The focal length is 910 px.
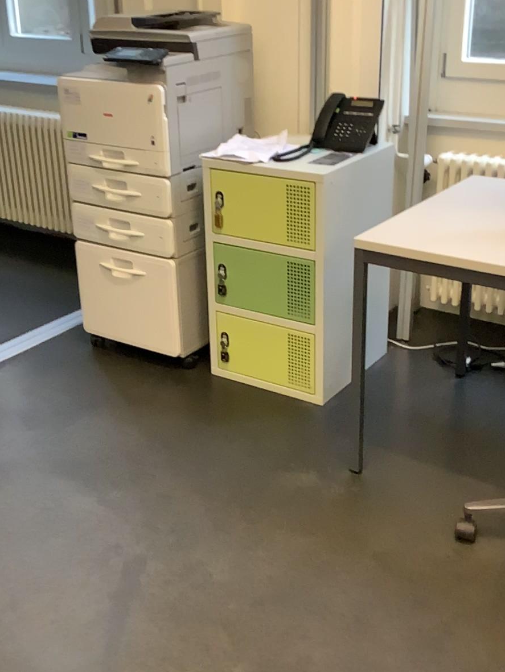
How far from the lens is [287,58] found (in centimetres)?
330

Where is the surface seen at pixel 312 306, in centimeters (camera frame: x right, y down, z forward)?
(20, -10, 295)

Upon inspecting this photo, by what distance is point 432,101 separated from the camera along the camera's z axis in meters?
3.59

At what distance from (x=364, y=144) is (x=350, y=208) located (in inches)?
10.1

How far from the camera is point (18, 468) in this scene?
2.77 meters

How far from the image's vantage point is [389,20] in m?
3.16

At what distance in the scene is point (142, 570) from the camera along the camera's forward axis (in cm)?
232

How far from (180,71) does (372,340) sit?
3.82 feet

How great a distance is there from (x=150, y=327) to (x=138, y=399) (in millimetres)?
329

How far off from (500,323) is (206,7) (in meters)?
1.72

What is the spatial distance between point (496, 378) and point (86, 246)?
1574 mm

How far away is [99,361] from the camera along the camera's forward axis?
3456mm

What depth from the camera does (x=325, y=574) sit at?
2.29 m

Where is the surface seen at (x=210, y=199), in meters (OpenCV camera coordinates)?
(-0.15, -0.48, 3.13)

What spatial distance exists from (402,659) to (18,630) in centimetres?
88

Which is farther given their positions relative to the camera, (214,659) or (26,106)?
(26,106)

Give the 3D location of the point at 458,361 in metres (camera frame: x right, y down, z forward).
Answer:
(0.76, 0.09, 3.39)

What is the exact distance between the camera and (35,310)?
3913 mm

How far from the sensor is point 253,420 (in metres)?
3.01
